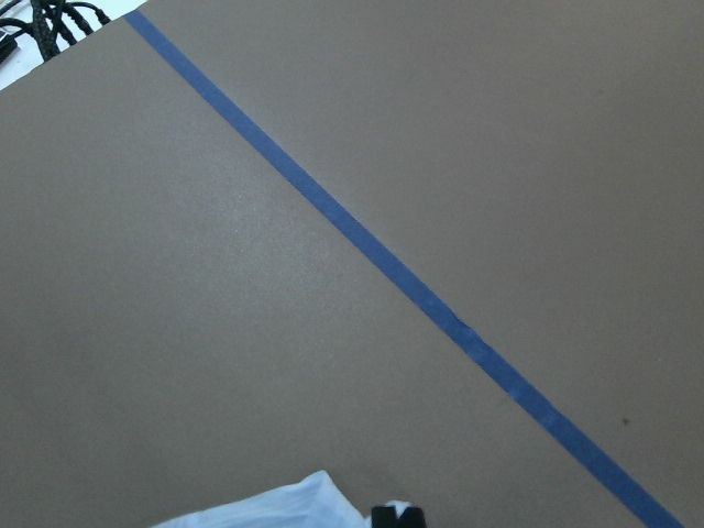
What's the distance from my viewpoint to pixel (344, 221) in centimeters? Digits only. Answer: 24.9
Pixel (365, 197) and pixel (672, 167): distance in centimeters? Digits only. Answer: 15.7
I want to know how far pixel (24, 406) is from the camera. [centimeters] Digits only. Answer: 21.6
How far is pixel (633, 128) from me, looking through this camera in centimeters? Digits only. Answer: 26.8
Could you tell me how far apart pixel (24, 406) and pixel (344, 221) really are in centimeters? Digits only. Answer: 16.2
